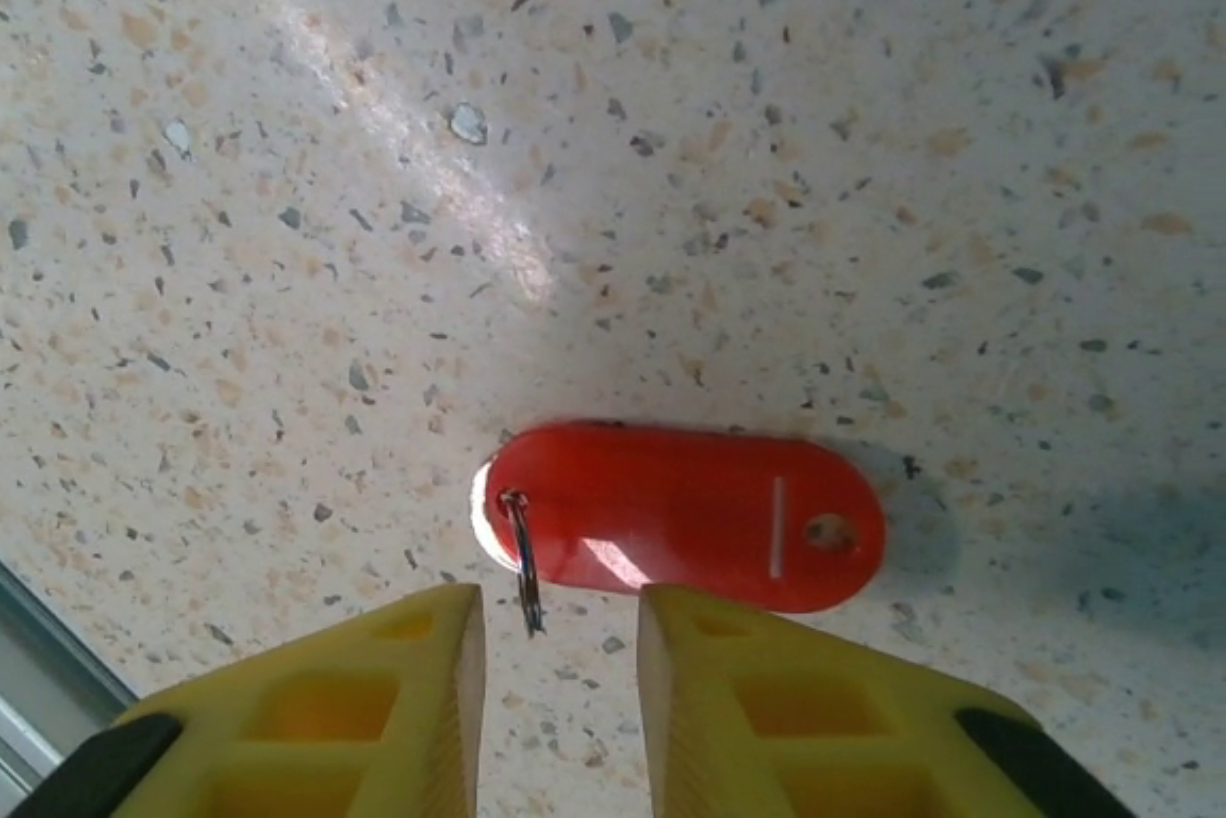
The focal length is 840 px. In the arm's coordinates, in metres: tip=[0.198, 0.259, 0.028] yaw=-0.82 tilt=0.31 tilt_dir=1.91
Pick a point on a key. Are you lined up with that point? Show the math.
Key: pixel (682, 516)
Going straight down, the gripper lands at: (593, 548)
Gap right in the image ≈ 0.011 m
Gap up in the image ≈ 0.006 m
Image right, in the arm's axes = (cos(yaw), sin(yaw)) = (cos(-0.82), sin(-0.82)) = (0.682, -0.731)
Image up, in the arm's axes = (-sin(yaw), cos(yaw)) = (0.731, 0.682)
Move = gap right × image right + gap up × image up = 0.011 × (0.682, -0.731) + 0.006 × (0.731, 0.682) = (0.012, -0.004) m
Goal = tip + move = (0.198, 0.259) + (0.012, -0.004) = (0.210, 0.255) m
Length of the move = √(0.012² + (-0.004)²) = 0.013 m
Lined up (within 0.02 m)? 0.013 < 0.02, so yes
